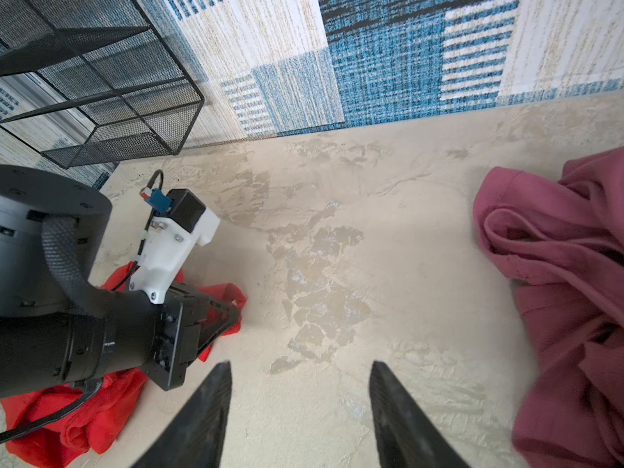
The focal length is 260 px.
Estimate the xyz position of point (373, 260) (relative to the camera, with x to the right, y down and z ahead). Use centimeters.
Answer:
(6.7, 2.7, 29.4)

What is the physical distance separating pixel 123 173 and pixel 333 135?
1.688ft

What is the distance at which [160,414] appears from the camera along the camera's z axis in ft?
0.92

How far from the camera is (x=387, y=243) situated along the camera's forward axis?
300 millimetres

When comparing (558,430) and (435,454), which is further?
(558,430)

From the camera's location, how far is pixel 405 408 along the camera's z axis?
0.240ft

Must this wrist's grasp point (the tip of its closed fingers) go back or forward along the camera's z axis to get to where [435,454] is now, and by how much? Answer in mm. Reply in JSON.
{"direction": "back", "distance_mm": 34}

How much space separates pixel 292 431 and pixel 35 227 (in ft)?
0.77

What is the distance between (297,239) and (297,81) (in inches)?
9.45

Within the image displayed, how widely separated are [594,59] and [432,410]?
0.40 m

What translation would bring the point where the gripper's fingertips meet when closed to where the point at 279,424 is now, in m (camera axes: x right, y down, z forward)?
(-0.025, 0.113, 0.147)

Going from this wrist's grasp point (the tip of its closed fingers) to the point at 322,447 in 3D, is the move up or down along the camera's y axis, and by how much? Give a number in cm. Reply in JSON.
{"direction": "down", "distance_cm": 11.8}

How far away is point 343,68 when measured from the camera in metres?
0.38

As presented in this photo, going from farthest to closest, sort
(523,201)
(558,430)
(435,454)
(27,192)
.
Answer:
(523,201) > (558,430) > (27,192) > (435,454)

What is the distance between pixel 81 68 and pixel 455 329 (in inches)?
27.40

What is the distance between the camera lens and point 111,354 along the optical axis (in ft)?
0.57

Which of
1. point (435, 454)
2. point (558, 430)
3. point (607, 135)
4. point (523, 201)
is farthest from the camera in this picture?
point (607, 135)

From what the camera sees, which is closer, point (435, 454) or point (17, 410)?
point (435, 454)

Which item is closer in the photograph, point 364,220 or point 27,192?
point 27,192

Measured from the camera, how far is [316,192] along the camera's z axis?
0.37 meters

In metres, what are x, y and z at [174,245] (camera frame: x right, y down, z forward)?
(-0.120, 0.009, 0.223)

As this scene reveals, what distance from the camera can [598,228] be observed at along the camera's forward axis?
193 mm

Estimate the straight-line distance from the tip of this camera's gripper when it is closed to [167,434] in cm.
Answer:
4.4

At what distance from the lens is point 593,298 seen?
0.16 meters

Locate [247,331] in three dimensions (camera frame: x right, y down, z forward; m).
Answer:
(-0.075, 0.104, 0.299)

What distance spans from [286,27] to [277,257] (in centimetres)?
29.1

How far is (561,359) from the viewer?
0.576ft
